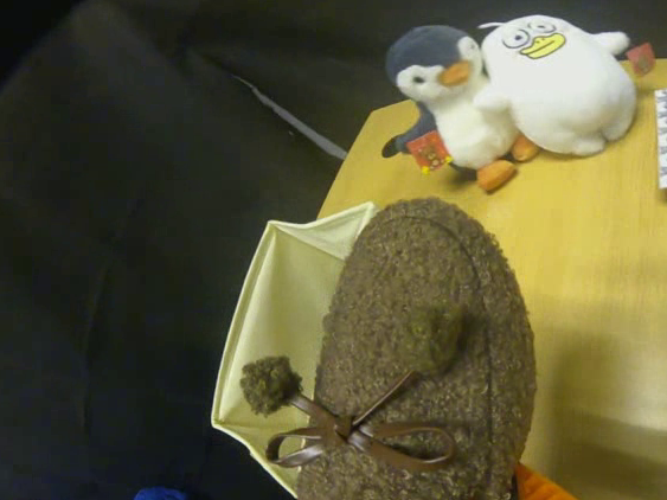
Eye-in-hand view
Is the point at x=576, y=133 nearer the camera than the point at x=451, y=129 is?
Yep.

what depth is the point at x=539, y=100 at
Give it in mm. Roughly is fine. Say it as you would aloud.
Three hundred twenty-eight millimetres.

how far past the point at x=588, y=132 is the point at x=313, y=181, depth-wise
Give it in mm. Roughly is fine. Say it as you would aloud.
Seven hundred ninety-nine millimetres.

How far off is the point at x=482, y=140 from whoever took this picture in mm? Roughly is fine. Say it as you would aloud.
Four hundred four millimetres.

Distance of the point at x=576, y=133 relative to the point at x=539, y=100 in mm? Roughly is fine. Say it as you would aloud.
Sixty-one millimetres.

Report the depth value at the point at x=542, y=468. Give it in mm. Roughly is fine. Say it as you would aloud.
Two hundred fifty-eight millimetres.

